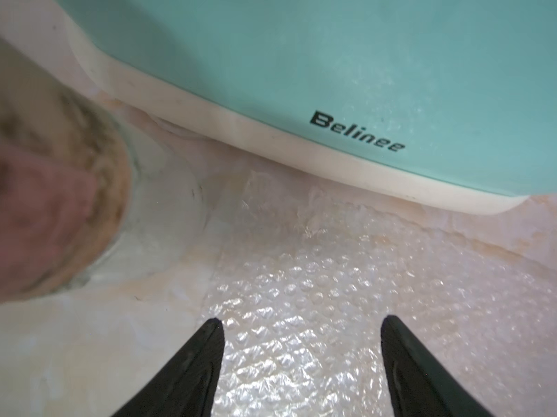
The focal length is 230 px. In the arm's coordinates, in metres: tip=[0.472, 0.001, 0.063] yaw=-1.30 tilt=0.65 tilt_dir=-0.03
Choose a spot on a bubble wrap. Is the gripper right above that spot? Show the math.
Bubble wrap: pixel (323, 264)
Going straight down, the gripper lands at: (282, 304)
Error right in the image ≈ 0.026 m
Error up in the image ≈ 0.022 m
Image right, in the arm's axes = (cos(yaw), sin(yaw)) = (cos(-1.30), sin(-1.30)) = (0.267, -0.964)
Image up, in the arm's axes = (-sin(yaw), cos(yaw)) = (0.964, 0.267)
Move = error right × image right + error up × image up = 0.026 × (0.267, -0.964) + 0.022 × (0.964, 0.267) = (0.028, -0.019) m
Target = tip + move = (0.472, 0.001) + (0.028, -0.019) = (0.500, -0.018) m
Distance to move = √(0.028² + (-0.019)²) = 0.034 m
Lined up (within 0.02 m)? 0.034 ≥ 0.02, so no
